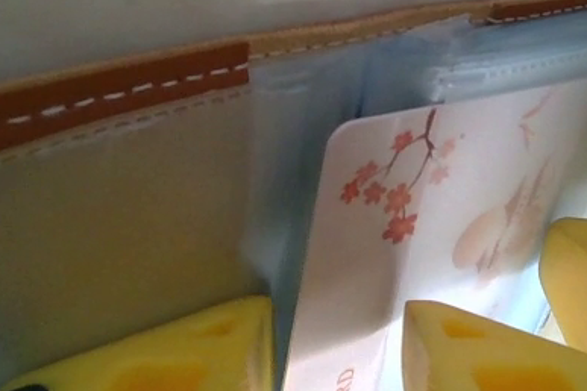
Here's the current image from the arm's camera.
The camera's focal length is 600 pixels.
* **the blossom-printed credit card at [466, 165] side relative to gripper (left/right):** right
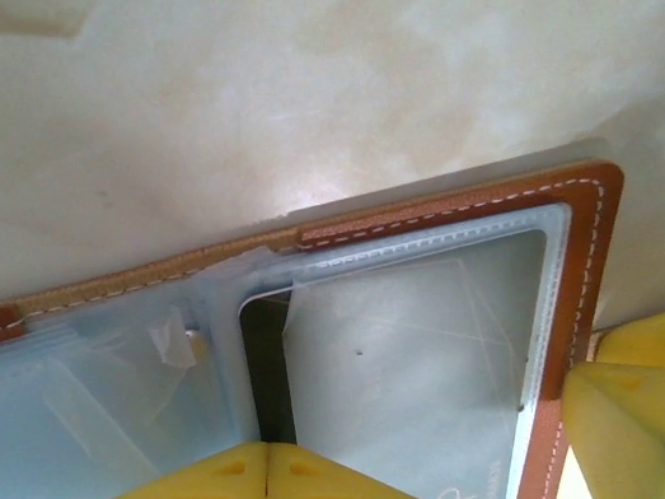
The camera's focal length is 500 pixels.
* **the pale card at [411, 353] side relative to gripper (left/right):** right
